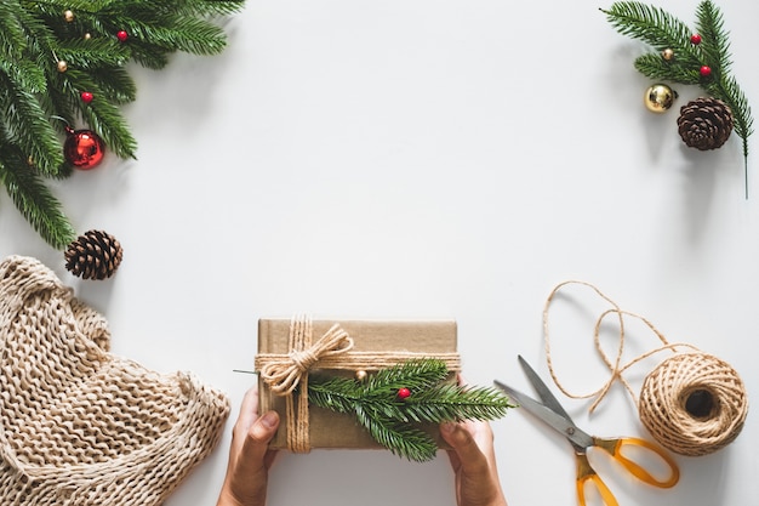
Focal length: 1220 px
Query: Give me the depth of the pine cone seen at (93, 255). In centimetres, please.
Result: Approximately 119.5 centimetres
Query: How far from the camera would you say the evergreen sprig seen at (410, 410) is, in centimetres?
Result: Approximately 105.6 centimetres
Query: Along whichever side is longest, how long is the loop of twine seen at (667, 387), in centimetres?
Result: Approximately 21.8 centimetres
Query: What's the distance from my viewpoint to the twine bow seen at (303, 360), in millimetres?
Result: Approximately 1058 millimetres
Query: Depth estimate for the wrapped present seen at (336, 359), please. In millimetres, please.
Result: Approximately 1075 millimetres
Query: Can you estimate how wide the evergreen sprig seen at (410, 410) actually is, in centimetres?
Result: Approximately 8.2 centimetres
